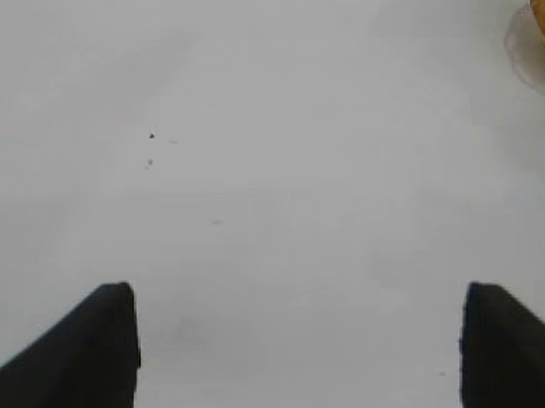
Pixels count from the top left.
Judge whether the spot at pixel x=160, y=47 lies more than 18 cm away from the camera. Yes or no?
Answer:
yes
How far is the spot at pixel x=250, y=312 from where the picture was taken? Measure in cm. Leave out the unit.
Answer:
32.7
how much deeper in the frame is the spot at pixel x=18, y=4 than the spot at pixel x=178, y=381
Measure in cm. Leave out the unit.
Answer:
14.0
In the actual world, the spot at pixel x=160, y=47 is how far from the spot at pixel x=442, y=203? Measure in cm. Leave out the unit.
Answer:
19.2
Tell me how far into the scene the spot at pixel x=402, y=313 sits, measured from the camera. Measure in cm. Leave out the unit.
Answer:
32.3
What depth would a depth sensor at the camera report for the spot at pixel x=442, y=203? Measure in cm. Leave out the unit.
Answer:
35.5
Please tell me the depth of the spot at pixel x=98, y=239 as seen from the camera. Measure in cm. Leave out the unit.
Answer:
35.3
